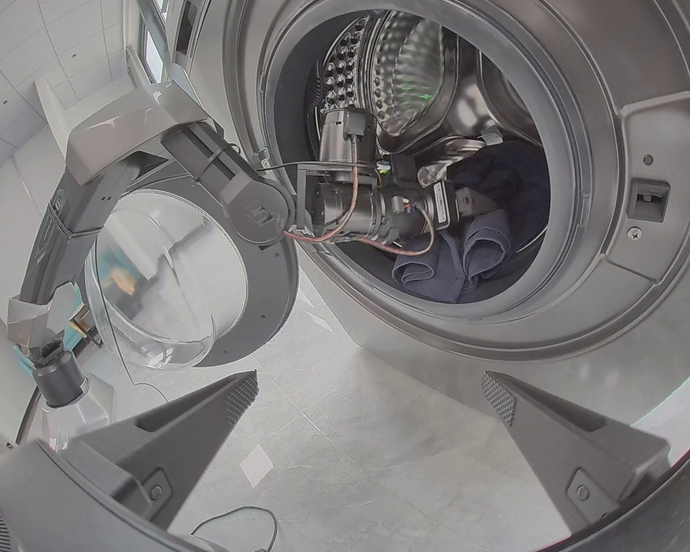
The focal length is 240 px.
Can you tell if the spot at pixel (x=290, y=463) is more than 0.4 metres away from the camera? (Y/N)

Y.

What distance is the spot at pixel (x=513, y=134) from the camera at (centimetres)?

Roughly 28.9 centimetres.

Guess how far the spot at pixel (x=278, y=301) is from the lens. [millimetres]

Roughly 416 millimetres.

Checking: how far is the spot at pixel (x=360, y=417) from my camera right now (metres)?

Roughly 0.529 metres.

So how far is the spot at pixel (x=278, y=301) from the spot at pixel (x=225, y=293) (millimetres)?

Roughly 91 millimetres.

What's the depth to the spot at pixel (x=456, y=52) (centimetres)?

Roughly 25.3 centimetres.

